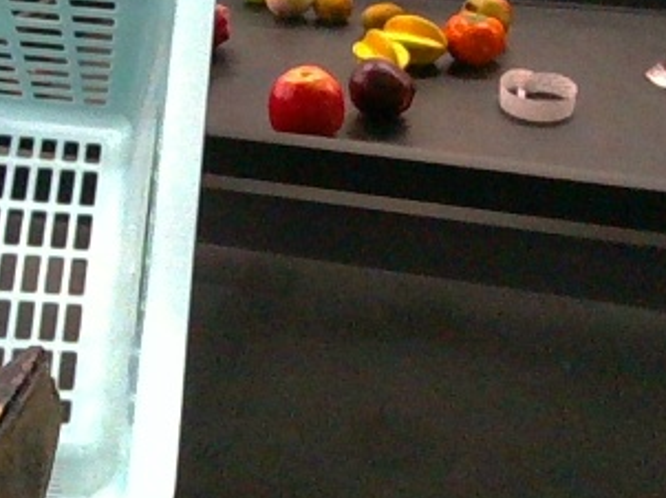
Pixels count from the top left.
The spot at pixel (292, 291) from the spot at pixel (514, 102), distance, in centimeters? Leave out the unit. 44.5
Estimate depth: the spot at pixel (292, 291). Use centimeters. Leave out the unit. 80.0
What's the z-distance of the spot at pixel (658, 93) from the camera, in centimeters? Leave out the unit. 112.0
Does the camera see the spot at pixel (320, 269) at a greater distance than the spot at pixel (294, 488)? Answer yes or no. Yes.
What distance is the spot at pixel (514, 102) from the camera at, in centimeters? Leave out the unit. 108.3
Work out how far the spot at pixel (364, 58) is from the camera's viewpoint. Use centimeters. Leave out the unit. 111.6
